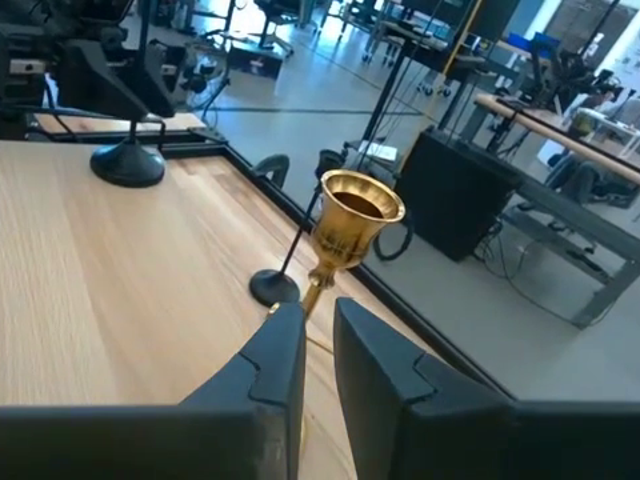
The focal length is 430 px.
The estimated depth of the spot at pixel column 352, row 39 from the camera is 231 inches.
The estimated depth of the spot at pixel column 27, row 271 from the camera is 11 inches.
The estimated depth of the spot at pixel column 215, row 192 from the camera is 28 inches.
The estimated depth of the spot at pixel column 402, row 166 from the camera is 109 inches.
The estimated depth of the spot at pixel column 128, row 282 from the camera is 12 inches.
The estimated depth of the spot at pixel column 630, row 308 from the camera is 119 inches.
